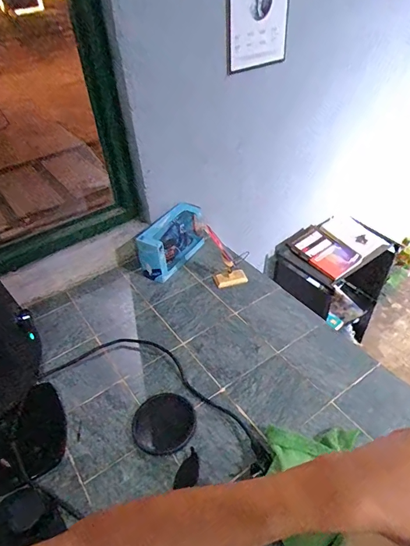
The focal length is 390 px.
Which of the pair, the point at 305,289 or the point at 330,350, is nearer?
the point at 330,350

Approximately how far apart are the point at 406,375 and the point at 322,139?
1180 millimetres

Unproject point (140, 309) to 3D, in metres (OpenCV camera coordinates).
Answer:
(-0.162, 0.092, 0.982)

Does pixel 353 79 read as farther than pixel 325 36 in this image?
Yes

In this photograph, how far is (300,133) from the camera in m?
1.751

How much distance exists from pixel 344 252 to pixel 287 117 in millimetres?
625

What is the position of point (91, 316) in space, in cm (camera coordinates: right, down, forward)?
(-28.8, 11.0, 99.2)

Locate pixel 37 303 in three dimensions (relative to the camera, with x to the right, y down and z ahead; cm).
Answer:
(-43.2, 7.9, 100.7)

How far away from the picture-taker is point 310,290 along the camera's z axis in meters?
1.430

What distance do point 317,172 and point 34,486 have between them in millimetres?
1788

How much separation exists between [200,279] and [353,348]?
427 millimetres

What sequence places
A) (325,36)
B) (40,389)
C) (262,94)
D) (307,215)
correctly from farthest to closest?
(307,215) → (262,94) → (325,36) → (40,389)

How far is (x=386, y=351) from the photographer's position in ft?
6.718

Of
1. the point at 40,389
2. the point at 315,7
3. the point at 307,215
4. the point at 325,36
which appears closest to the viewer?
the point at 40,389

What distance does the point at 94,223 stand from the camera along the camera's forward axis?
3.747 feet

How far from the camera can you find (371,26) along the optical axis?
4.550ft

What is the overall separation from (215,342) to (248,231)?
4.191ft

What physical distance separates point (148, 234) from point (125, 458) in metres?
0.541

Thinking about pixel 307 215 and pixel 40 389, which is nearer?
pixel 40 389

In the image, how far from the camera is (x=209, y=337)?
90.4 centimetres

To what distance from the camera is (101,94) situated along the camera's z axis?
105.0cm

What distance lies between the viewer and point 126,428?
739 millimetres

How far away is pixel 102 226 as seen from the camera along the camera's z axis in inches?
46.03
